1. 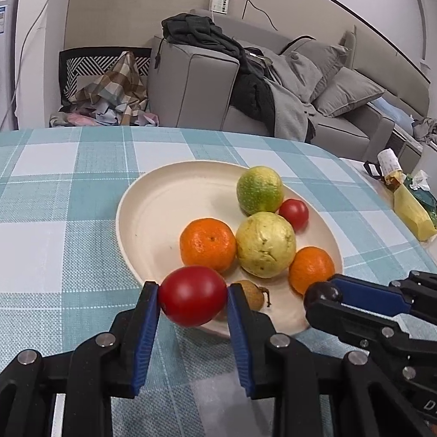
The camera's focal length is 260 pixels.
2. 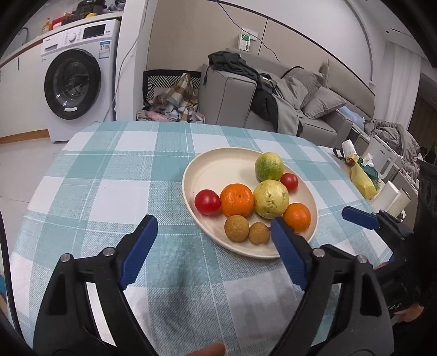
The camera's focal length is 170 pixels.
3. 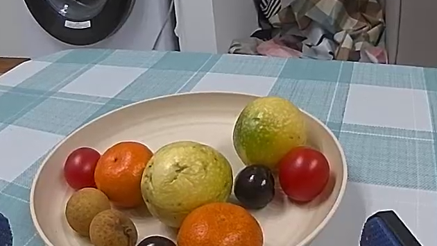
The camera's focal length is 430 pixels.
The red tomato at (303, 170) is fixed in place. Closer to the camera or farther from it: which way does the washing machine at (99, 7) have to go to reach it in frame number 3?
Closer.

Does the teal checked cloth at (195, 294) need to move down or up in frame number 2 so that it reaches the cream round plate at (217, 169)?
Up.

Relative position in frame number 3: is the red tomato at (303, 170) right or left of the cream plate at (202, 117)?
Right.

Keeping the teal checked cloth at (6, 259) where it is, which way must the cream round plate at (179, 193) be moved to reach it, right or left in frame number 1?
Left.

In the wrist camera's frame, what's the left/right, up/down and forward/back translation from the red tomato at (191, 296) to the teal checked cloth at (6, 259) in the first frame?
Left 0.146 meters, then up 0.002 meters, then forward 0.059 meters.

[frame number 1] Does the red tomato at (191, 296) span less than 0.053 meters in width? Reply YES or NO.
YES.

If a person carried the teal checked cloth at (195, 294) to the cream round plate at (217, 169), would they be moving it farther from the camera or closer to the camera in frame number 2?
Farther.

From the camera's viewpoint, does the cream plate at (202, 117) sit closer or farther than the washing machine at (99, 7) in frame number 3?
Closer.

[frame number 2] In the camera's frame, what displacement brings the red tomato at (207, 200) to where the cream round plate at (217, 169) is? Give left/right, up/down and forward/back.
Right 0.014 meters, then up 0.037 meters, then forward 0.082 meters.

